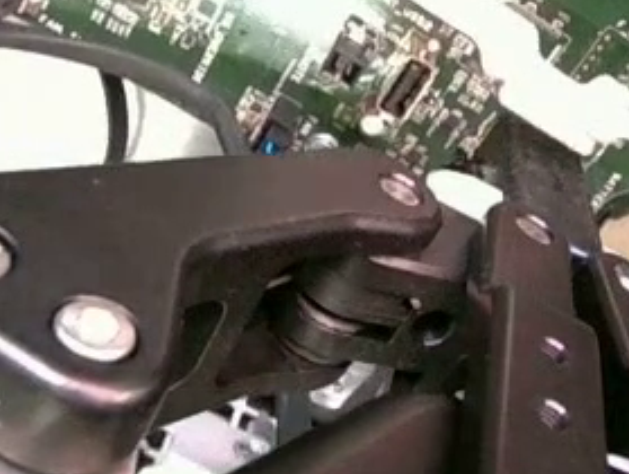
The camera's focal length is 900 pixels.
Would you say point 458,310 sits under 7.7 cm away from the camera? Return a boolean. False
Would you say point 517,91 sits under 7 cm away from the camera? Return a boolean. False
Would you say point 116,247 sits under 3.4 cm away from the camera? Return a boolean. False
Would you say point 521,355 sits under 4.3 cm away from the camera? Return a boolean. False
